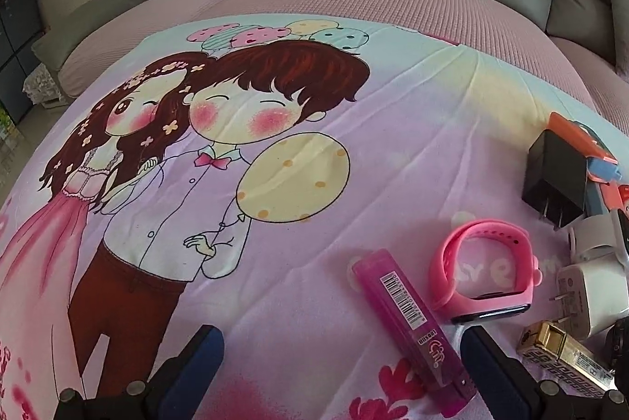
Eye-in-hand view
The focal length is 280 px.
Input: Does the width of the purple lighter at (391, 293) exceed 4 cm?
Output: nope
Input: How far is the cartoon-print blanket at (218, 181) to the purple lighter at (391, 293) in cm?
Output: ~11.6 cm
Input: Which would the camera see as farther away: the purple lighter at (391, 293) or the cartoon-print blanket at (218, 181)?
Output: The cartoon-print blanket is further.
